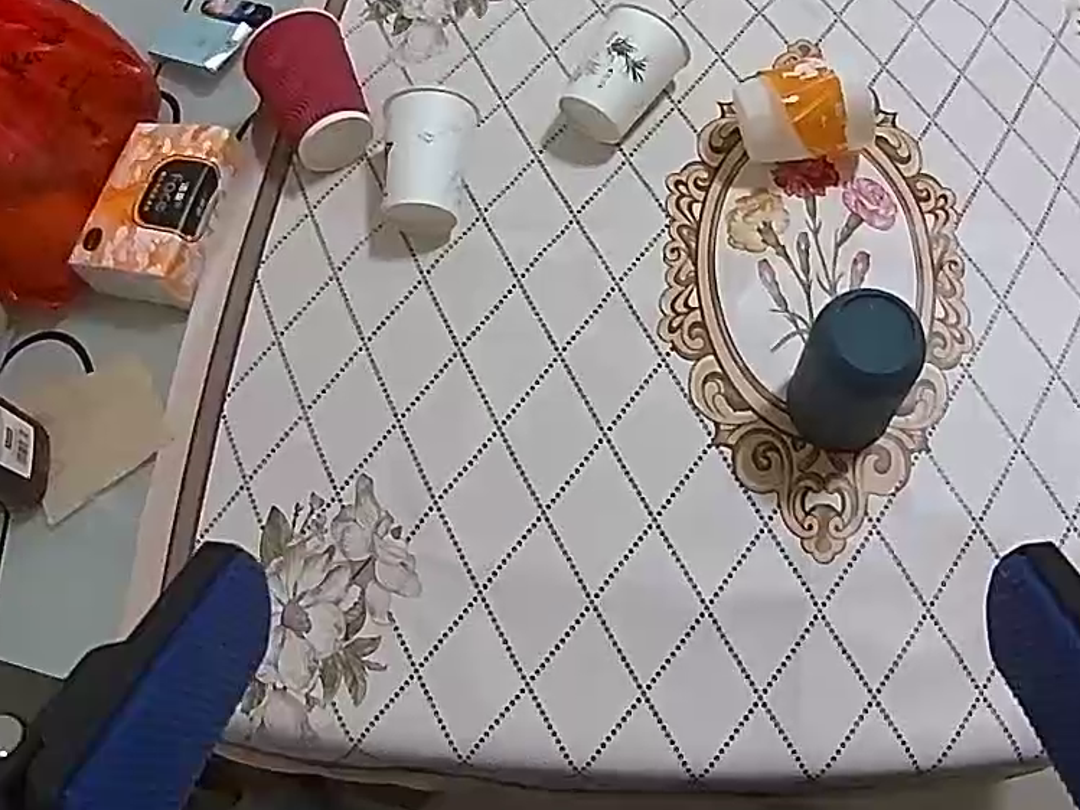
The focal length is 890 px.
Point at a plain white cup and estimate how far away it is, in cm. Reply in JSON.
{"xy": [423, 159], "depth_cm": 58.3}
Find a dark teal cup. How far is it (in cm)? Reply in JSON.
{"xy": [858, 365], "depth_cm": 44.1}
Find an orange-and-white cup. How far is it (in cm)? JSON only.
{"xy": [798, 117], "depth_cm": 57.8}
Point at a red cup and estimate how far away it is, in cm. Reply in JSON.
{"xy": [309, 88], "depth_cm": 60.7}
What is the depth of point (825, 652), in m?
0.472
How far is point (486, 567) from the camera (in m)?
0.505
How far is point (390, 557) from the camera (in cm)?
50.9
